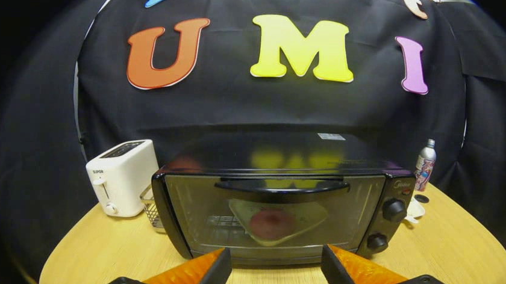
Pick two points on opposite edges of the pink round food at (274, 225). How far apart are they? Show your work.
Actual span ≈ 5.6 cm
Opposite edges: (249, 225), (295, 225)
Span in the image = 295 − 249 = 46 px
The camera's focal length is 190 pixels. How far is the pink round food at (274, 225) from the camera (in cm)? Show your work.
Distance from the camera = focal length × actual span ÷ span in the image = 190 × 5.6 ÷ 46 = 23.1 cm
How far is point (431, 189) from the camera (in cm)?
50.1
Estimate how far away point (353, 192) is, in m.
0.205
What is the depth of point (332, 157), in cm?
24.0
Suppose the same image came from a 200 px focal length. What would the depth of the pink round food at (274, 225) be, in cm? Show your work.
Distance from the camera = focal length × actual span ÷ span in the image = 200 × 5.6 ÷ 46 = 24.3 cm
